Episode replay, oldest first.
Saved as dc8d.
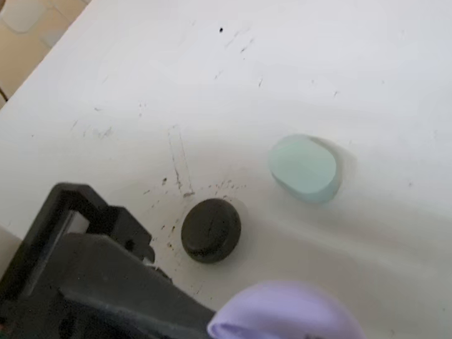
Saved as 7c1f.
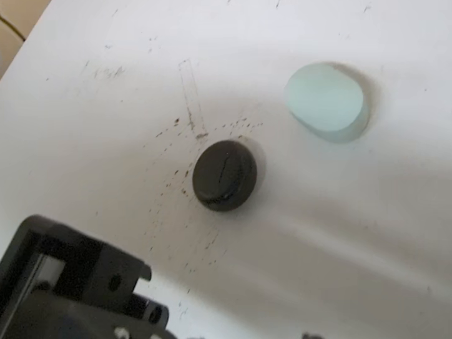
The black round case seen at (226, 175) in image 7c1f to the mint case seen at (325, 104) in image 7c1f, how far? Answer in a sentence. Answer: The direct distance between the black round case seen at (226, 175) in image 7c1f and the mint case seen at (325, 104) in image 7c1f works out to 8.2 centimeters.
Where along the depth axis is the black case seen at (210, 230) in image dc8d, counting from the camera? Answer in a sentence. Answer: The estimated depth of the black case seen at (210, 230) in image dc8d from the camera is 32.6 centimeters.
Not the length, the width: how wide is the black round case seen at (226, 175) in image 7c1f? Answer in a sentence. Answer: The breadth of the black round case seen at (226, 175) in image 7c1f is about 4.8 centimeters.
